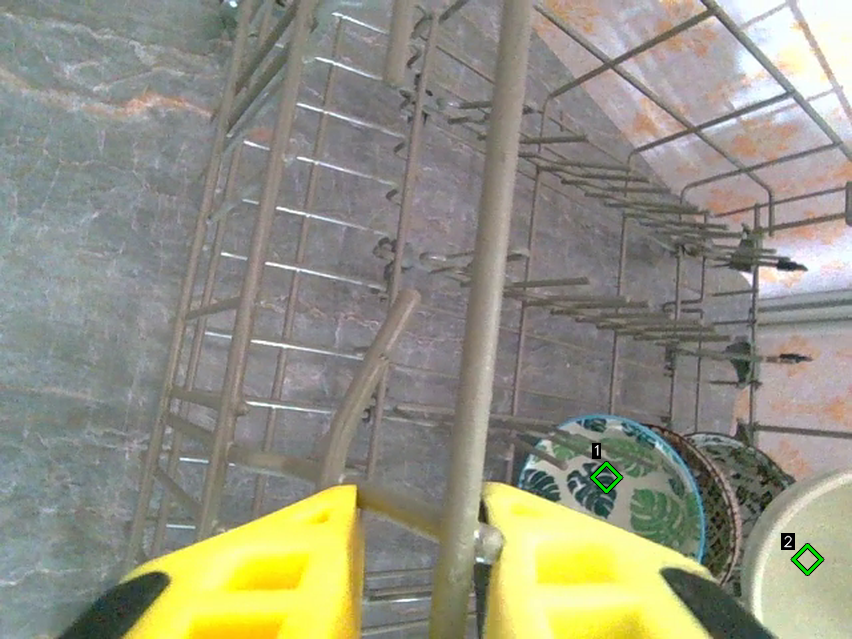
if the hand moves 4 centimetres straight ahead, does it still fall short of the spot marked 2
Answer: yes
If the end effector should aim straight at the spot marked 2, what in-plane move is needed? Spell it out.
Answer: right by sixteen centimetres, then down by twelve centimetres
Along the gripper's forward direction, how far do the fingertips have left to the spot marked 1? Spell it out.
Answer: twenty-one centimetres
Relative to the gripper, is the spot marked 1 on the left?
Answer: no
